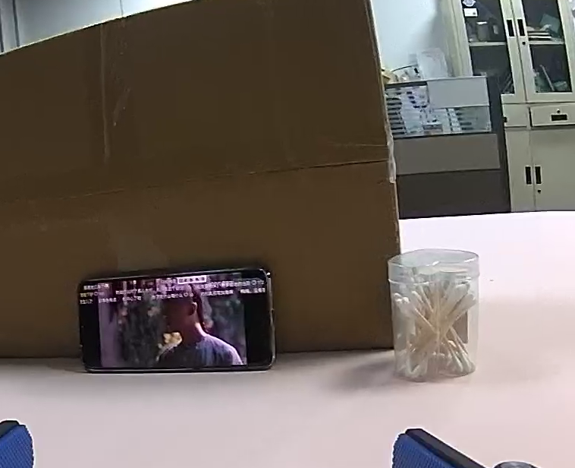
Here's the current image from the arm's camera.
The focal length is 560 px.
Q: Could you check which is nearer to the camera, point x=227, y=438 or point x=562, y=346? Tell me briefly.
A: Point x=227, y=438, by the look of it.
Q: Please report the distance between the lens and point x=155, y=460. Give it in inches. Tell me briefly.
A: Its depth is about 11.6 inches.
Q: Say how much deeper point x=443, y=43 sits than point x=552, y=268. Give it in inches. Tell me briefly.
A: Approximately 124.0 inches.
